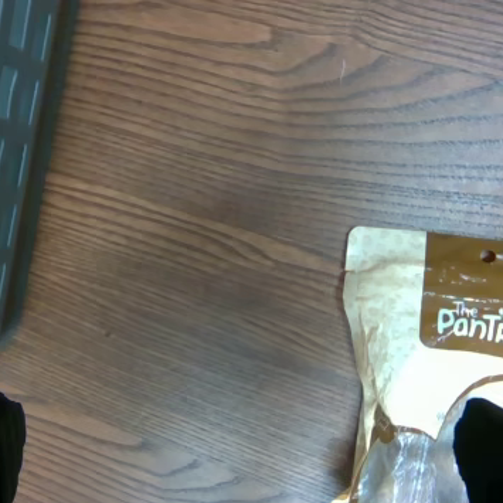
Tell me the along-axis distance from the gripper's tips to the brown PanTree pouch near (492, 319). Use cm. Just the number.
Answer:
13.6
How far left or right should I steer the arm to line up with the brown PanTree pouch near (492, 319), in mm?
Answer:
139 right
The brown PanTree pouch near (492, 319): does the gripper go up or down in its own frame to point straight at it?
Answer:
down
